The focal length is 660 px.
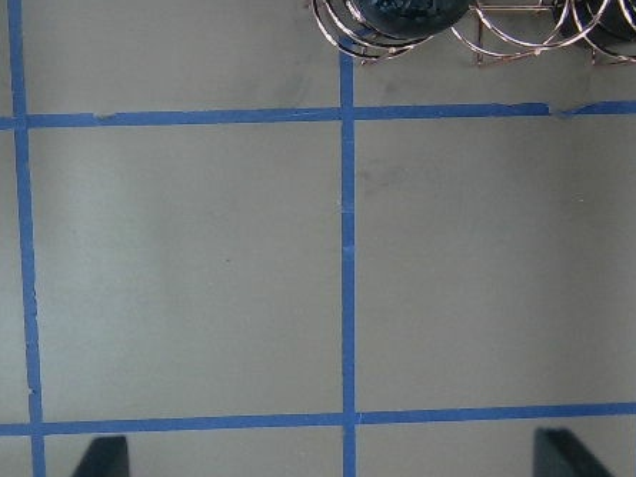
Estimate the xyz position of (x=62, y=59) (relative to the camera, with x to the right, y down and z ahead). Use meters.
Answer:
(-0.189, -0.133, 0.476)

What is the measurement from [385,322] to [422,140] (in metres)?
0.143

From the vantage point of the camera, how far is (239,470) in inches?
21.05

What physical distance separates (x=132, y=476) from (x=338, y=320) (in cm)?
20.5

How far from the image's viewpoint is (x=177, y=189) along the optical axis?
497 millimetres

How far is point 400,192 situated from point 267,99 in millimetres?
123

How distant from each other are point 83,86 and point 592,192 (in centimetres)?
39.5

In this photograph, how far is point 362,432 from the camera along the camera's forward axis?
53.8 centimetres

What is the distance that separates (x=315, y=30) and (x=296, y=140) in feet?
0.271

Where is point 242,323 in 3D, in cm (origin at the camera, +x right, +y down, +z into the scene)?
(-5.9, 6.6, 51.7)

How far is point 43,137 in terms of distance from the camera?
1.585ft

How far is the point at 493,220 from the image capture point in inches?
20.53

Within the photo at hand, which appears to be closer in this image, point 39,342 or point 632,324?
point 39,342

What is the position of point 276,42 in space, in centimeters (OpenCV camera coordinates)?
(-3.1, -14.6, 48.7)

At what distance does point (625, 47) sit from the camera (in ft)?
1.560

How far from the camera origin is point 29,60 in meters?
0.474

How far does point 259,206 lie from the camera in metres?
0.504

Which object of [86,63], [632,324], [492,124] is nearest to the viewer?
[86,63]

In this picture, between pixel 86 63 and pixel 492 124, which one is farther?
pixel 492 124

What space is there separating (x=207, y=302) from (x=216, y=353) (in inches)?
1.63

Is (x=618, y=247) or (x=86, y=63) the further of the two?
(x=618, y=247)

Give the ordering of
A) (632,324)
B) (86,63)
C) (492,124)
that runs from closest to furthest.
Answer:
(86,63), (492,124), (632,324)

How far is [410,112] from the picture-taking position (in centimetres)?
50.3
